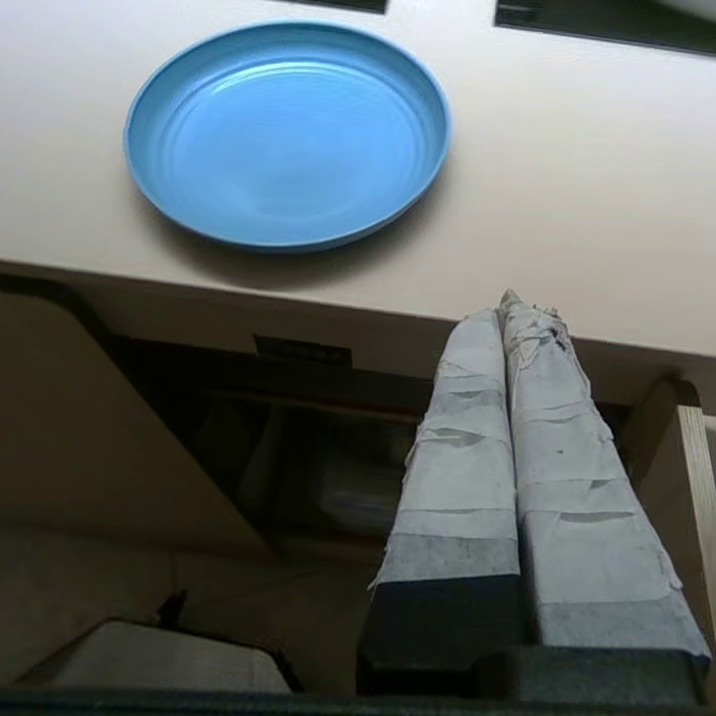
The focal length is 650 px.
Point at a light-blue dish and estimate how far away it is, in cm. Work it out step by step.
Pixel: (290, 125)
Edge pixels: (124, 137), (447, 137)
Apparent size = 447 - 124 = 323 px
Real size ≈ 19.5 cm
Distance = focal length × real size / apparent size = 650 × 19.5 / 323 = 39.2 cm
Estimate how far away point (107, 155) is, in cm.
40.5
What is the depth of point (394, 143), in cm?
42.3
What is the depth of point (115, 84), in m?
0.435
